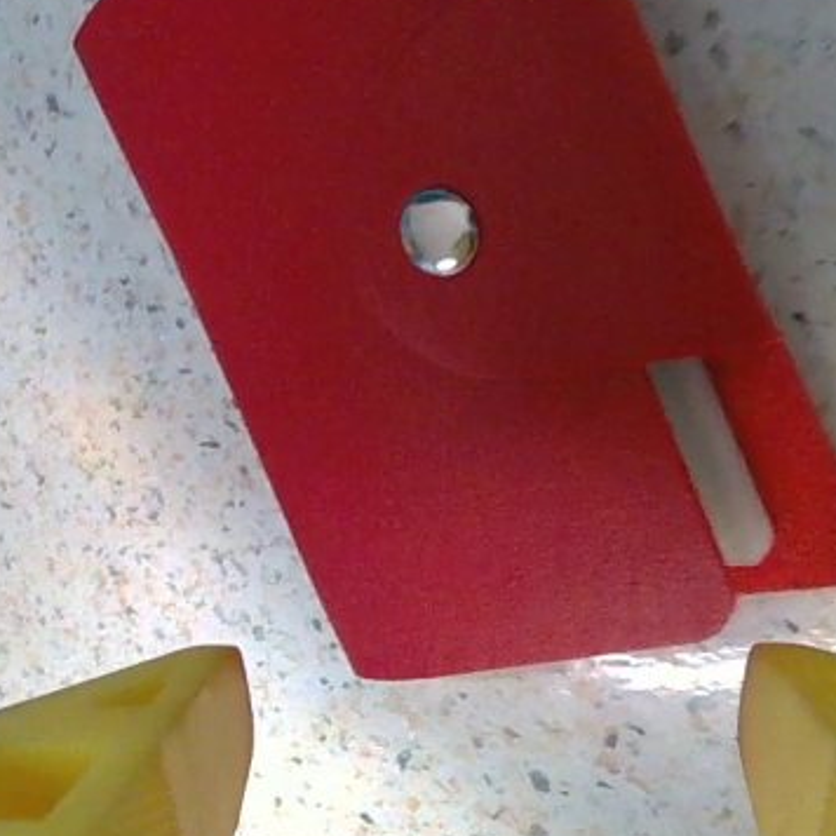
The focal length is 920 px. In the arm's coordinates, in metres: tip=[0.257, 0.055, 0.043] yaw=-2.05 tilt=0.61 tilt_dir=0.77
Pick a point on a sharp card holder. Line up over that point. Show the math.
Sharp card holder: at (477, 412)
Spot straight below the gripper: (592, 597)
Offset right in the picture ≈ -0.016 m
Offset up in the picture ≈ 0.021 m
Picture right, in the arm's axes = (cos(yaw), sin(yaw)) = (cos(-2.05), sin(-2.05)) = (-0.461, -0.887)
Picture up, in the arm's axes = (-sin(yaw), cos(yaw)) = (0.887, -0.461)
Move = offset right * picture right + offset up * picture up = -0.016 * (-0.461, -0.887) + 0.021 * (0.887, -0.461) = (0.026, 0.005) m
Target = tip + move = (0.257, 0.055) + (0.026, 0.005) = (0.283, 0.060) m
Distance to move = sqrt(0.026^2 + 0.005^2) = 0.026 m
Lined up already (within 0.02 m)? 0.026 >= 0.02, so no
